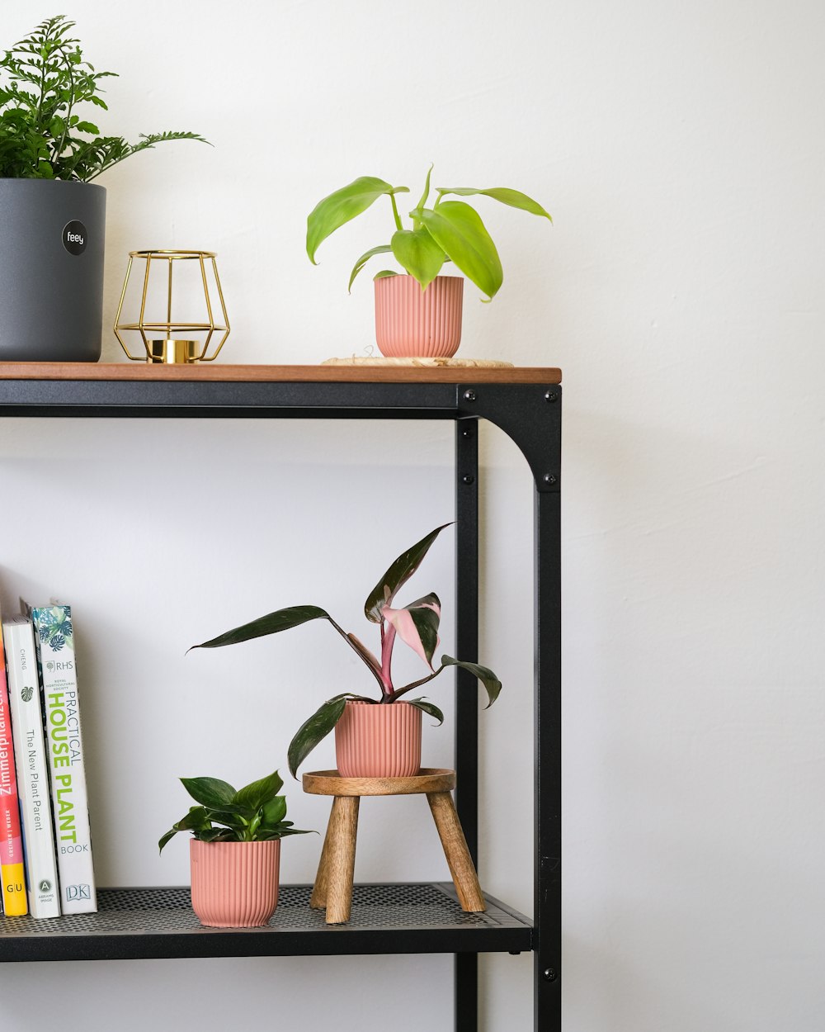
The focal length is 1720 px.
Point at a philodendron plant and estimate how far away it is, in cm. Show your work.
Pixel: (380, 668)
Endpoints: (195, 647), (438, 622)
Size in the image = sqrt((438 - 195)^2 + (647 - 622)^2) = 244 px
Real size: about 19.2 cm
Depth = focal length * real size / size in the image = 1720 * 19.2 / 244 = 135.3 cm
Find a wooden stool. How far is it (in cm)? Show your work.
Pixel: (346, 833)
Endpoints: (326, 835), (462, 833)
Size in the image = sqrt((462 - 326)^2 + (835 - 833)^2) = 136 px
Real size: about 10.6 cm
Depth = focal length * real size / size in the image = 1720 * 10.6 / 136 = 134.1 cm
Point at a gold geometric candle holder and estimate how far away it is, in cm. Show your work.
Pixel: (186, 301)
Endpoints: (172, 362), (177, 251)
Size in the image = sqrt((177 - 172)^2 + (362 - 251)^2) = 111 px
Real size: about 9.8 cm
Depth = focal length * real size / size in the image = 1720 * 9.8 / 111 = 151.9 cm
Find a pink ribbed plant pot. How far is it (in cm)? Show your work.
Pixel: (234, 882)
Endpoints: (192, 894), (279, 870)
Size in the image = sqrt((279 - 192)^2 + (894 - 870)^2) = 90 px
Real size: about 6.9 cm
Depth = focal length * real size / size in the image = 1720 * 6.9 / 90 = 131.9 cm
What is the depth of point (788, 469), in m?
1.607
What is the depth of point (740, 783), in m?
1.589
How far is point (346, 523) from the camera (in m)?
1.542
